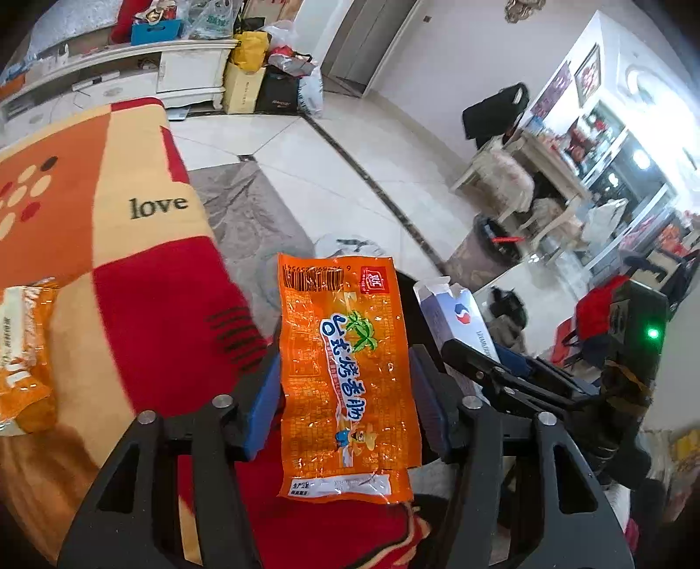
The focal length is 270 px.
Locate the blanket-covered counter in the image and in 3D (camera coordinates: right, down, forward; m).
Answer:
(145, 307), at (-0.133, 0.014, 0.142)

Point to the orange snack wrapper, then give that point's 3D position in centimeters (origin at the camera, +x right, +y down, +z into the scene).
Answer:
(348, 385), at (0.1, 4.5, 11.7)

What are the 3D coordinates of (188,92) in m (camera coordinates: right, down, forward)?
(-0.919, -1.128, 1.059)

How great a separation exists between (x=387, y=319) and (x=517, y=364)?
0.137 m

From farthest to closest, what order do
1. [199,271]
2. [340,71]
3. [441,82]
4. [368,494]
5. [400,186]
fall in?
1. [340,71]
2. [441,82]
3. [400,186]
4. [199,271]
5. [368,494]

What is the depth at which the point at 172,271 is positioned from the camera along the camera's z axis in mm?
165

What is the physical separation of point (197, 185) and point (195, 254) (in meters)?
0.922

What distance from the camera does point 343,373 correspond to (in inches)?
4.71

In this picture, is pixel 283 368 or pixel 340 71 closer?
pixel 283 368

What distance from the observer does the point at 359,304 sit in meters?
0.136

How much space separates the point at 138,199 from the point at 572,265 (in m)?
3.568

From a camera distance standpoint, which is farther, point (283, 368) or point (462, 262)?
point (462, 262)

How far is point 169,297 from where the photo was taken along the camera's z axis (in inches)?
6.05

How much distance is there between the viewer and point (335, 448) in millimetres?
102

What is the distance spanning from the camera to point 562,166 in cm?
149.4

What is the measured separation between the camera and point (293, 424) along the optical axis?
0.345ft

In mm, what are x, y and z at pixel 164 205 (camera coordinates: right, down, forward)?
(-160, -71, 191)

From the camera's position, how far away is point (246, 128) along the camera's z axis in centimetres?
126.5

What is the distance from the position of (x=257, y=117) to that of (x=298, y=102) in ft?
1.143
